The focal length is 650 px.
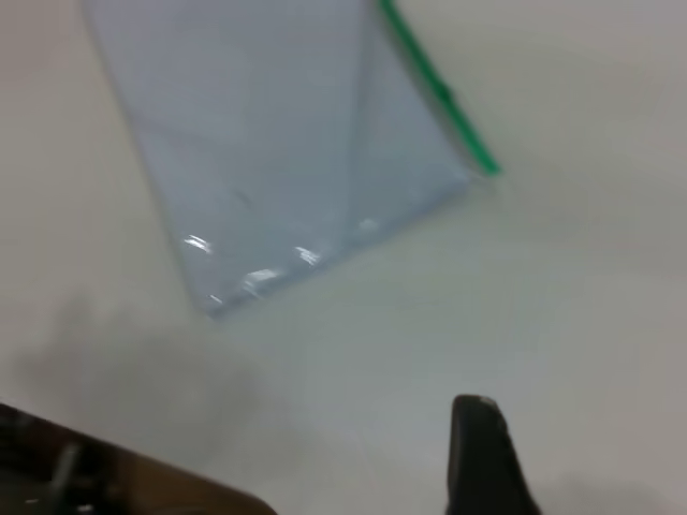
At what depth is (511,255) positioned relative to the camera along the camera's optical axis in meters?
0.436

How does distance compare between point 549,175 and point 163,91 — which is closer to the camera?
point 549,175

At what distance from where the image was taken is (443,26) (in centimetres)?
49.9

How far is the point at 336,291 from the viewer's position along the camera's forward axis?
1.480 feet

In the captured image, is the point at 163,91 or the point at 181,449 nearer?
the point at 181,449

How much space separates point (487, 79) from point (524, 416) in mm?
242

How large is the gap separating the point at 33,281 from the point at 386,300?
0.273 m

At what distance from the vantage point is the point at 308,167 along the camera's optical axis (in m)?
0.482

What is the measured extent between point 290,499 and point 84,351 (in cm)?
18.7

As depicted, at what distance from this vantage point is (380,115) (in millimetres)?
483

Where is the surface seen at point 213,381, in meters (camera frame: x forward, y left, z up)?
(0.451, 0.086, -0.082)

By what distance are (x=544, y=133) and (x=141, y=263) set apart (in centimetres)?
30.7

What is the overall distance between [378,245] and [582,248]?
13.4 centimetres

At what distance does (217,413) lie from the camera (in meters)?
0.444

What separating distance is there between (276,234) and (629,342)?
0.244 metres

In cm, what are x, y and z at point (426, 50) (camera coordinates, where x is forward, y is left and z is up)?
(49.7, -6.7, 16.1)

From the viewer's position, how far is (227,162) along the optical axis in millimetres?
498

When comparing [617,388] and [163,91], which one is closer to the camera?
[617,388]

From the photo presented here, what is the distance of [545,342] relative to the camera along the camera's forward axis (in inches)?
16.36

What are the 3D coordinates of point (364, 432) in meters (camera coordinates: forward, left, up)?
(0.420, -0.017, -0.109)

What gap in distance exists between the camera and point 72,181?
0.523 meters
